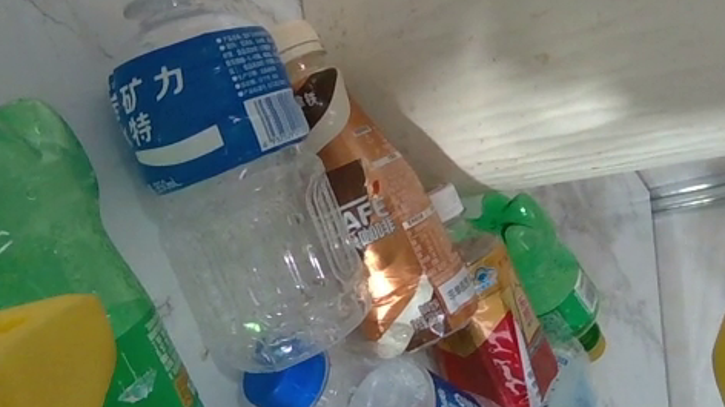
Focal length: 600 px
If the two vertical halves of the frame changed places, would the green bottle at [11, 234] be found to the right of the centre line? yes
Would pulling the green bottle at [11, 234] to the right bring it closer to the centre of the photo? yes
